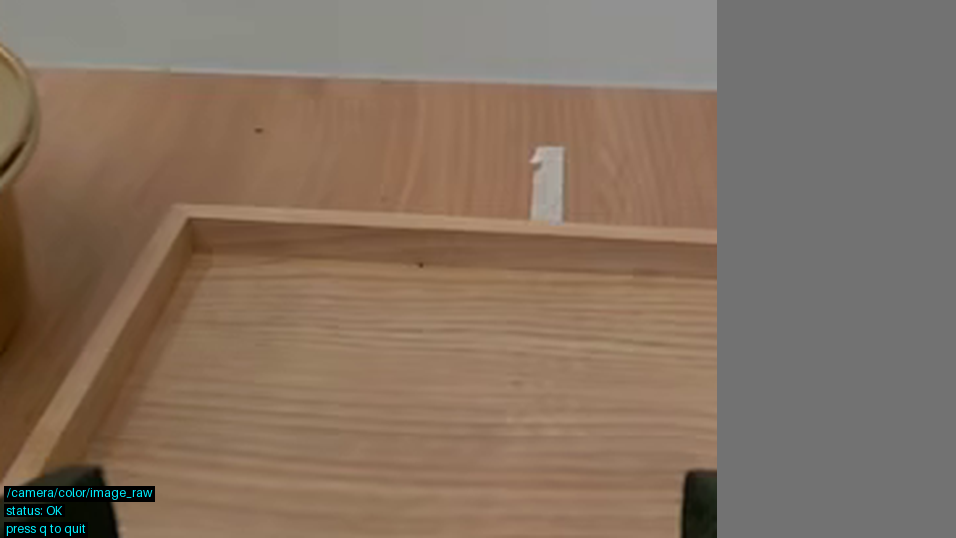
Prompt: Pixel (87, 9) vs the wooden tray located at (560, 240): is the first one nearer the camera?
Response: no

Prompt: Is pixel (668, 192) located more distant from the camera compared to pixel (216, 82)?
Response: no

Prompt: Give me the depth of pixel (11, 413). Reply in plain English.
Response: Pixel (11, 413) has a depth from the camera of 12.8 inches.

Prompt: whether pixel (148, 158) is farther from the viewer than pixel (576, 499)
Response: yes

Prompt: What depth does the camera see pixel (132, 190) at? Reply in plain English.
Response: The scene depth at pixel (132, 190) is 16.6 inches.

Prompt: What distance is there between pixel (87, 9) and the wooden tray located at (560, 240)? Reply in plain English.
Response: The wooden tray located at (560, 240) lies at a distance from pixel (87, 9) of about 10.9 inches.

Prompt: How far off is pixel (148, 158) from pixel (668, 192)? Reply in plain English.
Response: A straight line from pixel (668, 192) to pixel (148, 158) would be 8.5 inches long.

